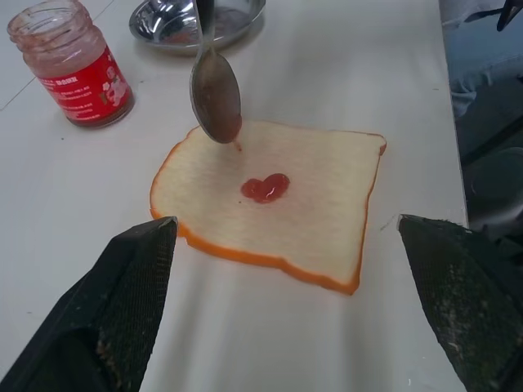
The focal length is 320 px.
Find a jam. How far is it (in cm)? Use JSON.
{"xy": [265, 191], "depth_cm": 19.4}
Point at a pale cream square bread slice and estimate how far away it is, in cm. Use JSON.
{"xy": [307, 234], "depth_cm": 17.4}
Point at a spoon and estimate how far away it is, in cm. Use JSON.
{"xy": [216, 126], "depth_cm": 16.3}
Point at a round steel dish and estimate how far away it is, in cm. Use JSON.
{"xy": [162, 24], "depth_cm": 34.6}
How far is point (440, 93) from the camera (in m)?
0.241
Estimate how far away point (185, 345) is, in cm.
15.7
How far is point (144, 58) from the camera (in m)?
0.319
